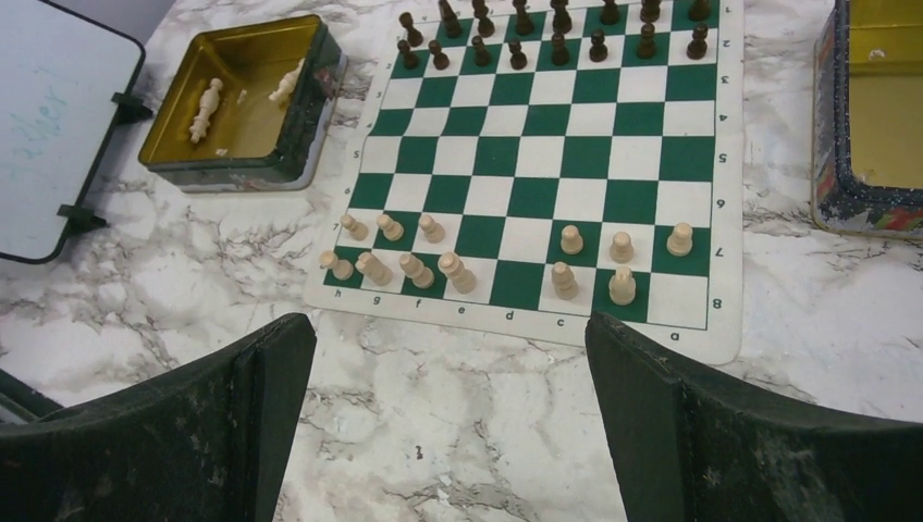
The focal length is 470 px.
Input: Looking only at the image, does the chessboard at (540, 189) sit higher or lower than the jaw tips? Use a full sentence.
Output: In the image, the chessboard at (540, 189) appears higher than the jaw tips.
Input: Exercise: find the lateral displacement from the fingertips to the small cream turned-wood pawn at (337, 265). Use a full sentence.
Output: Relative to the jaws, the side-to-side position of the small cream turned-wood pawn at (337, 265) is 100 mm to the left.
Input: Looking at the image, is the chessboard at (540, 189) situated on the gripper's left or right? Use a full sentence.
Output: With the gripper as reference, the chessboard sits to the right.
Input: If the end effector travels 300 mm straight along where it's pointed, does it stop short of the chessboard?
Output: No.
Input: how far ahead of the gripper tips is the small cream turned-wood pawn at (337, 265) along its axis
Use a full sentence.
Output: The axial distance from the jaws to the small cream turned-wood pawn at (337, 265) is 171 mm.
